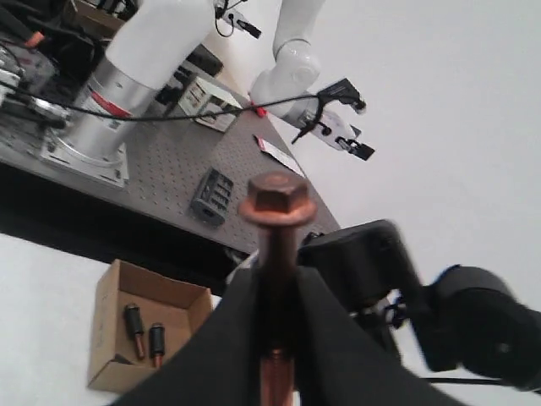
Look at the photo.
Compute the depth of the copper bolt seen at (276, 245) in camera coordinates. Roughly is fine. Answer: roughly 10 cm
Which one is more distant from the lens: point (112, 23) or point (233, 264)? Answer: point (112, 23)
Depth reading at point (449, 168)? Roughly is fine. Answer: roughly 103 cm
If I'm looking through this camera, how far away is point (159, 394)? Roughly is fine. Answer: roughly 6 cm
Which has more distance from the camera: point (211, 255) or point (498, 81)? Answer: point (498, 81)
